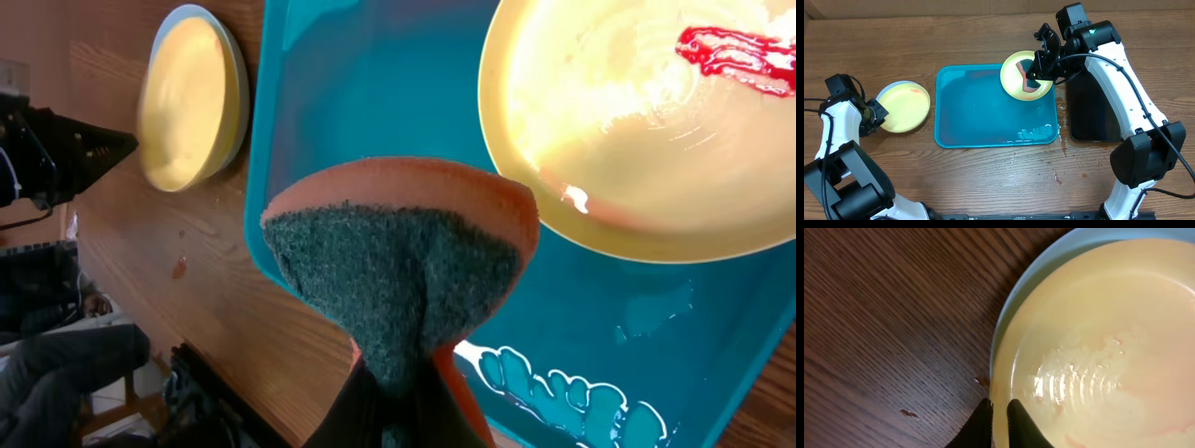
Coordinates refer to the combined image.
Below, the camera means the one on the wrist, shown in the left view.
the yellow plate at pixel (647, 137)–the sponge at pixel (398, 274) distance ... 20 centimeters.
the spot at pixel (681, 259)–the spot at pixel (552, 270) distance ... 7 centimeters.
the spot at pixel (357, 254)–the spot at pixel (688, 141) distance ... 21 centimeters.
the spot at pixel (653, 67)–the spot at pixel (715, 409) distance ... 19 centimeters.
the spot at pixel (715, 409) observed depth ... 22 centimeters.
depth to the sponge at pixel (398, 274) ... 8 centimeters.
